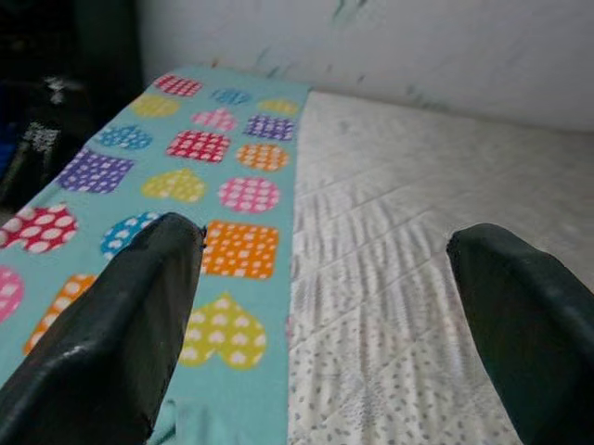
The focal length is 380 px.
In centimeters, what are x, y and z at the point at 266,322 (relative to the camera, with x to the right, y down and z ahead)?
(-4.2, 14.2, 52.8)

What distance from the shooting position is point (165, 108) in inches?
39.53

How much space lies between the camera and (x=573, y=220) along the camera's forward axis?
0.878 meters

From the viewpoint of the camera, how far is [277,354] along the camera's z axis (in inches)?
19.22

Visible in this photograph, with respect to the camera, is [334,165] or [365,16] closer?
[334,165]

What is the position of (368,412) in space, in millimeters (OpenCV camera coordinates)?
(83, 226, 449)

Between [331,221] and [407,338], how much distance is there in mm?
273

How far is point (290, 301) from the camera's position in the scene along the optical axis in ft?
1.852

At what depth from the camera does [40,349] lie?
5.3 centimetres

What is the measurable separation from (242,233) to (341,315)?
0.756 feet

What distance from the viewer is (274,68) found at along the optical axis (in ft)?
4.326

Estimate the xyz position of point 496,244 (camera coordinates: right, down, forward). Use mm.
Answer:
(43, 5, 83)

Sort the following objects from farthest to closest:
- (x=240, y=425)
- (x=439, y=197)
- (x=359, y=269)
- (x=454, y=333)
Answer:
(x=439, y=197)
(x=359, y=269)
(x=454, y=333)
(x=240, y=425)

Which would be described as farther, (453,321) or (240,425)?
(453,321)

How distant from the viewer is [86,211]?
0.662 m

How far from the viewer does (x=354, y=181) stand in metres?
0.871

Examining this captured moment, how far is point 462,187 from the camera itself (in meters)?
0.919

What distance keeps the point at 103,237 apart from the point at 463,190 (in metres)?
0.775

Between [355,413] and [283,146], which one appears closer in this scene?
[355,413]

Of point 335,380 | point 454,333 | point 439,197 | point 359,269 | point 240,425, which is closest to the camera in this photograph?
point 240,425

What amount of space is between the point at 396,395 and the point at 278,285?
0.732ft

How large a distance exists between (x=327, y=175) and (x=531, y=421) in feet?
2.674

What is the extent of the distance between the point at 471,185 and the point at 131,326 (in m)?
0.988
